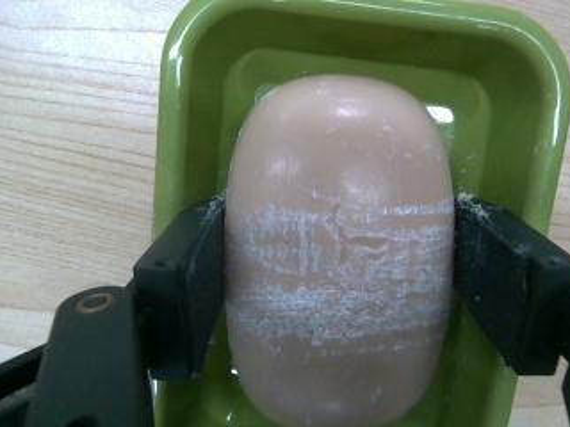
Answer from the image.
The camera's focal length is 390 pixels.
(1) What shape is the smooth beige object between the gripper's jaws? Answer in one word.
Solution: Oval
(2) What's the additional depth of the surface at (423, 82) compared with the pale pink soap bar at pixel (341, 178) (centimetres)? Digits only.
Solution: 2.5
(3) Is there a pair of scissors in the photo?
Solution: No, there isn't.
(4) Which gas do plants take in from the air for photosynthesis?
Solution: Carbon dioxide
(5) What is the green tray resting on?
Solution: The green tray is on a light surface with a wood-grain pattern.
